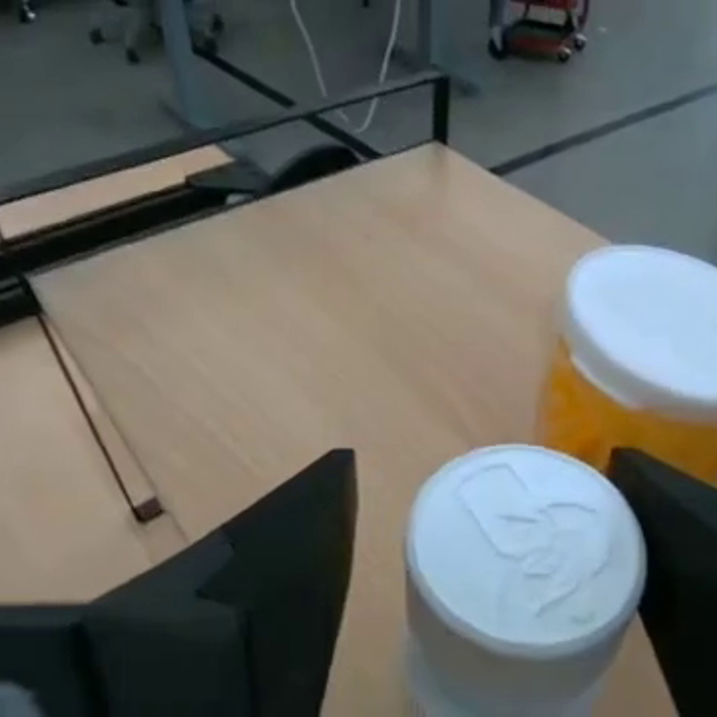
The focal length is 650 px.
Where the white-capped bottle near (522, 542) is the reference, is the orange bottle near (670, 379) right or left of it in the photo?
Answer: Right.
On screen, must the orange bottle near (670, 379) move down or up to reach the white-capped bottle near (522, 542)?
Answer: Down.
